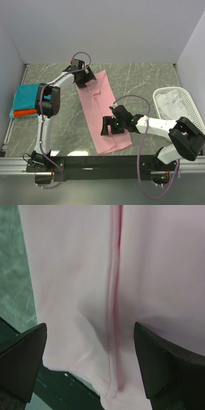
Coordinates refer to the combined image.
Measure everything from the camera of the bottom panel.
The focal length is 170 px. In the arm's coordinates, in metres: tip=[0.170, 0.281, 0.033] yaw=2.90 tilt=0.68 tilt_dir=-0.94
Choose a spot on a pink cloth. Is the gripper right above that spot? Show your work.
Pink cloth: at (148, 269)
Spot straight below the gripper: (99, 319)
Offset right in the image ≈ 0.038 m
Offset up in the image ≈ 0.053 m
Image right, in the arm's axes = (cos(yaw), sin(yaw)) = (cos(2.90), sin(2.90)) = (-0.971, 0.239)
Image up, in the arm's axes = (-sin(yaw), cos(yaw)) = (-0.239, -0.971)
Move = offset right × image right + offset up × image up = 0.038 × (-0.971, 0.239) + 0.053 × (-0.239, -0.971) = (-0.050, -0.042) m
Goal = tip + move = (0.170, 0.281) + (-0.050, -0.042) = (0.120, 0.239) m
Length of the move = √((-0.050)² + (-0.042)²) = 0.065 m
Lined up (within 0.02 m)? 0.065 ≥ 0.02, so no
